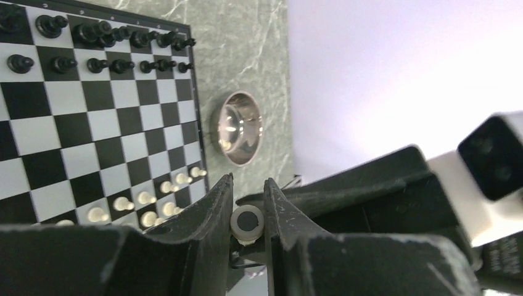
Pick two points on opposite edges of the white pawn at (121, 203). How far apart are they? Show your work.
Actual span ≈ 2.2 cm
Opposite edges: (113, 203), (133, 203)
Apparent span = 133 - 113 = 20 px
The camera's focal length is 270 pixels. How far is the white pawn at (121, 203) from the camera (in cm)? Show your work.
Distance from the camera = focal length * actual span / apparent span = 270 * 2.2 / 20 = 29.7 cm
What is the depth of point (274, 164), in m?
0.699
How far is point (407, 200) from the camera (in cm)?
16.9
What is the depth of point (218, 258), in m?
0.104
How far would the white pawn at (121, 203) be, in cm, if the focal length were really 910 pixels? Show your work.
Distance from the camera = focal length * actual span / apparent span = 910 * 2.2 / 20 = 100.1 cm
